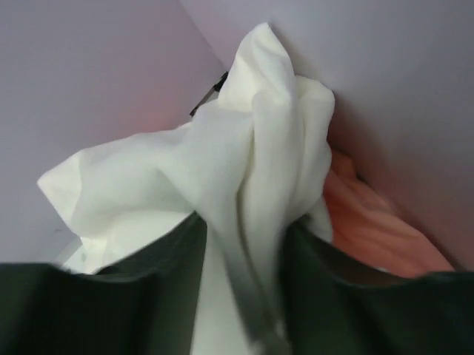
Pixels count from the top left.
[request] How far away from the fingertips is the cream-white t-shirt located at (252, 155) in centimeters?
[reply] 3.7 cm
